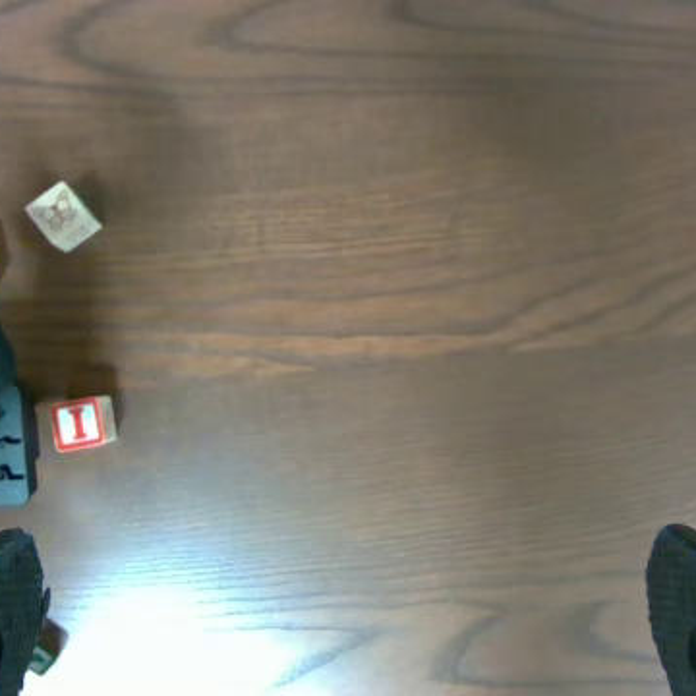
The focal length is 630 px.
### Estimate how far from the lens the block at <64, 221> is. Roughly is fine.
40 cm

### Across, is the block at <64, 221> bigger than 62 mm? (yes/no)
No

